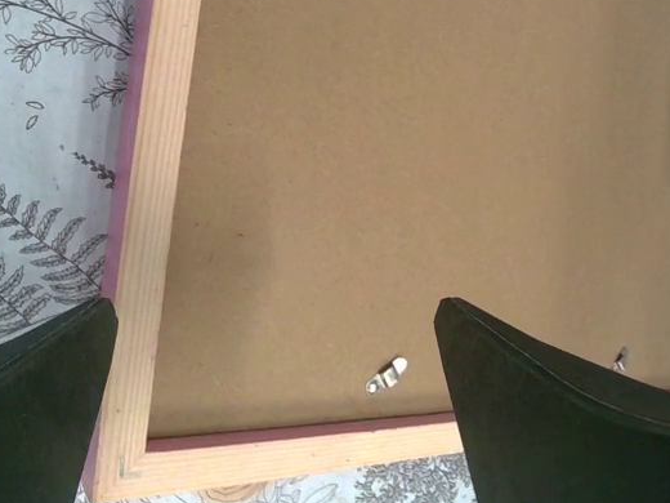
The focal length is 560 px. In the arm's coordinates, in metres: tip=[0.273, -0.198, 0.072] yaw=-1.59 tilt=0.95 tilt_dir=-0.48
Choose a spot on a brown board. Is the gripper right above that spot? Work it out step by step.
Brown board: pixel (459, 93)
Going straight down, the gripper lands at: (198, 279)
Error right in the picture ≈ 0.129 m
Error up in the picture ≈ 0.077 m
Picture right, in the arm's axes = (cos(yaw), sin(yaw)) = (cos(-1.59), sin(-1.59)) = (-0.019, -1.000)
Picture up, in the arm's axes = (-sin(yaw), cos(yaw)) = (1.000, -0.019)
Move = error right × picture right + error up × picture up = 0.129 × (-0.019, -1.000) + 0.077 × (1.000, -0.019) = (0.075, -0.130) m
New position = tip + move = (0.273, -0.198) + (0.075, -0.130) = (0.348, -0.328) m
Distance to move = √(0.075² + (-0.130)²) = 0.150 m
Lined up (within 0.02 m)? 0.150 ≥ 0.02, so no
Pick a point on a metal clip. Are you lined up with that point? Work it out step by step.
Metal clip: pixel (387, 377)
Going straight down, the gripper lands at: (198, 279)
Error right in the picture ≈ 0.090 m
Error up in the picture ≈ -0.050 m
Picture right, in the arm's axes = (cos(yaw), sin(yaw)) = (cos(-1.59), sin(-1.59)) = (-0.019, -1.000)
Picture up, in the arm's axes = (-sin(yaw), cos(yaw)) = (1.000, -0.019)
Move = error right × picture right + error up × picture up = 0.090 × (-0.019, -1.000) + (-0.050) × (1.000, -0.019) = (-0.052, -0.089) m
New position = tip + move = (0.273, -0.198) + (-0.052, -0.089) = (0.221, -0.287) m
Distance to move = √((-0.052)² + (-0.089)²) = 0.103 m
Lined up (within 0.02 m)? 0.103 ≥ 0.02, so no
